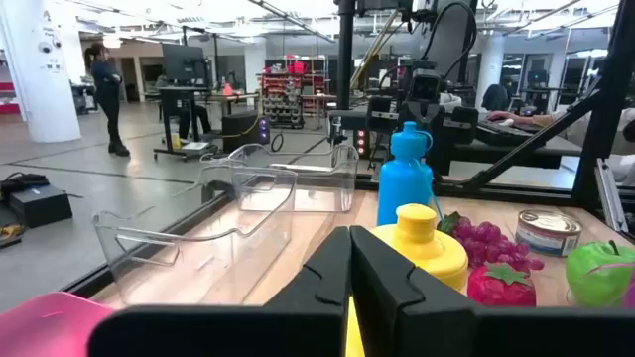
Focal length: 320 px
**Question:** With sorted(objs, key=lambda o: -o.x), would the green apple appear after or before a detection at the image's centre column?
**Answer:** Before.

**Question:** Does a rightward nudge carry the red strawberry at [499, 286] toward the centre or away from the centre of the image?
**Answer:** Away from the centre.

**Question:** From the viewpoint of someone standing in front of the camera but facing toward the lens, on which side, left or right, does the green apple sit relative to the red strawberry at [499, 286]?
**Answer:** Left.

